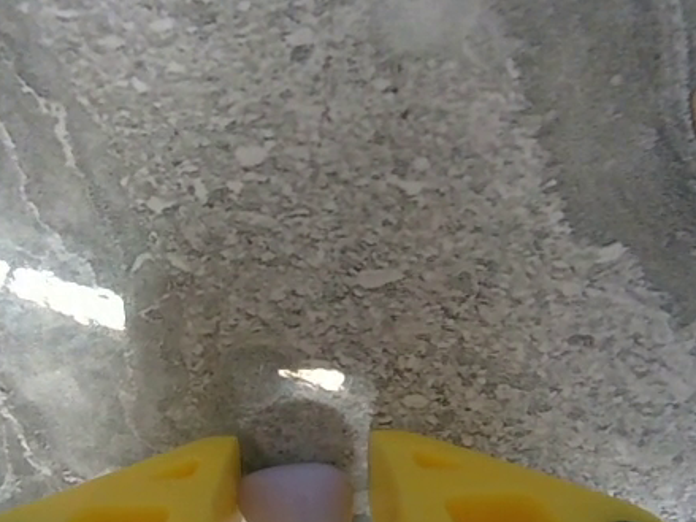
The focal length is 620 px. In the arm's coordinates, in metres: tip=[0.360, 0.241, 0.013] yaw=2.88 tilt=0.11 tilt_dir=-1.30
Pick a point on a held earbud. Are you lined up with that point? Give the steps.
Held earbud: pixel (300, 511)
Where the gripper would land: (305, 460)
Error right in the picture ≈ 0.000 m
Error up in the picture ≈ -0.003 m
Picture right, in the arm's axes = (cos(yaw), sin(yaw)) = (cos(2.88), sin(2.88)) = (-0.966, 0.259)
Picture up, in the arm's axes = (-sin(yaw), cos(yaw)) = (-0.259, -0.966)
Move = error right × picture right + error up × picture up = 0.000 × (-0.966, 0.259) + (-0.003) × (-0.259, -0.966) = (0.001, 0.003) m
New position = tip + move = (0.360, 0.241) + (0.001, 0.003) = (0.361, 0.244) m
Distance to move = √(0.001² + 0.003²) = 0.003 m
Lined up (within 0.02 m)? 0.003 < 0.02, so yes
